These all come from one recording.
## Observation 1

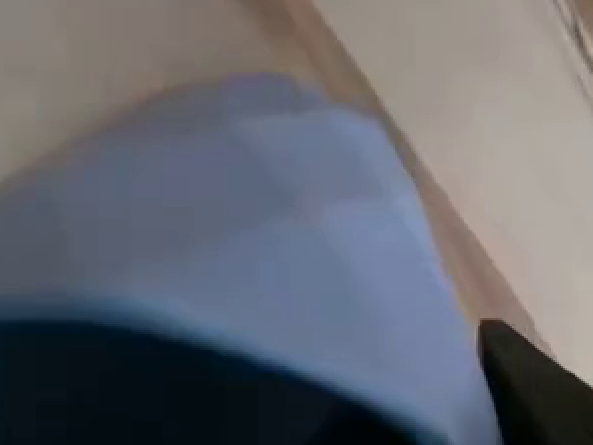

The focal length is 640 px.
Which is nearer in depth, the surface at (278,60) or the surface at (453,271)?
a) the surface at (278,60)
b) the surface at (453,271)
a)
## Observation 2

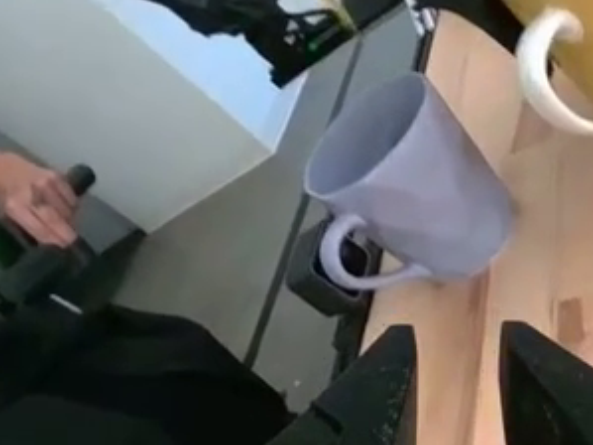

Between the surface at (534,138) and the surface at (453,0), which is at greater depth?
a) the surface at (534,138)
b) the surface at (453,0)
a)
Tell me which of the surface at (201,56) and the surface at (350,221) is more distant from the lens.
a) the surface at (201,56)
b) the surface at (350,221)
a)
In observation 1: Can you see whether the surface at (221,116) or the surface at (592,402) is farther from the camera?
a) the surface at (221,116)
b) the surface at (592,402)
a)
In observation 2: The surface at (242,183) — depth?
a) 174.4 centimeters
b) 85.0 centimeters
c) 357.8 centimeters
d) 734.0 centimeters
c)
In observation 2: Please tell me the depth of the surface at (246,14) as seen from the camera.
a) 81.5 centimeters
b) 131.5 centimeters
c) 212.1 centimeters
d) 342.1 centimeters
a)
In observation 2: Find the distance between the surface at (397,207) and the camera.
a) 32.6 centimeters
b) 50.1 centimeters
a)
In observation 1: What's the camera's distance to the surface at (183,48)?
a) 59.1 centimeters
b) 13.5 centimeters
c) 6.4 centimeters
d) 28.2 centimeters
b)
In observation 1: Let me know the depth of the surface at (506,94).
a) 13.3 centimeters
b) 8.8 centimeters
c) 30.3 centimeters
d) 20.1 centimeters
a)
